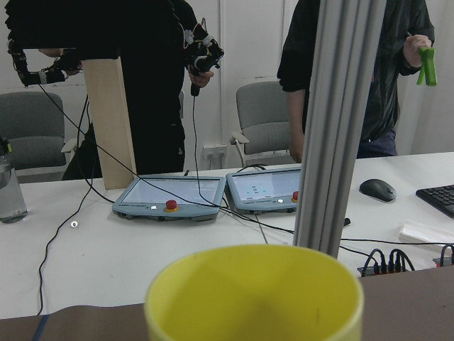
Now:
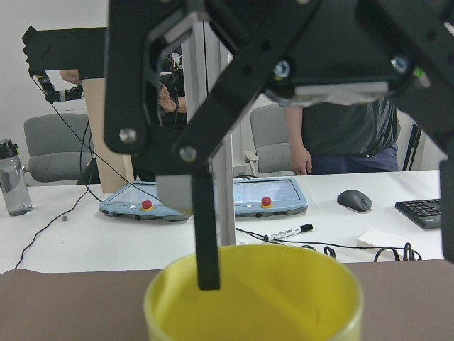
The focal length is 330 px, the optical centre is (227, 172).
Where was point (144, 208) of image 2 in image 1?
[168, 209]
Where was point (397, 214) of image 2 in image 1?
[420, 202]
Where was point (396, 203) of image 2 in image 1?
[417, 191]
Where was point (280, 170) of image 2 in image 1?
[264, 151]
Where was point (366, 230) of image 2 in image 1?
[403, 222]
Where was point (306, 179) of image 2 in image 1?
hidden
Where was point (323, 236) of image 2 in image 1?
[363, 230]
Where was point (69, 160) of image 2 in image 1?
[35, 145]
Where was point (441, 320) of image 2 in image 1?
out of view
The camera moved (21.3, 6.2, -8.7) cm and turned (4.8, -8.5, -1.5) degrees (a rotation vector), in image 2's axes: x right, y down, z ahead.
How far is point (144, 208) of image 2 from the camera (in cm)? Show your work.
In image 1: (168, 209)
Lens distortion: small
With the camera's turn undone = (168, 209) rotated by (-4.8, 8.5, 1.5) degrees = (216, 236)
Parallax in x = 216 - 144 = 72 px
Pixels from centre = 216 - 227 = -11 px
Depth = (focal length × move right - pixels from centre × move ahead) / parallax = (330 × 21.3 - (-11) × (-8.7)) / 72 = (7029 - 95.7) / 72 = 6933.3 / 72 = 96.3 cm
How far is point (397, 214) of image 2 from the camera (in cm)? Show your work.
In image 1: (420, 202)
Lens distortion: small
With the camera's turn undone = (420, 202) rotated by (-4.8, 8.5, 1.5) degrees = (494, 241)
Parallax in x = 494 - 397 = 97 px
Pixels from centre = 494 - 227 = 267 px
Depth = (focal length × move right - pixels from centre × move ahead) / parallax = (330 × 21.3 - 267 × (-8.7)) / 97 = (7029 - (-2322.9)) / 97 = 9351.9 / 97 = 96.4 cm
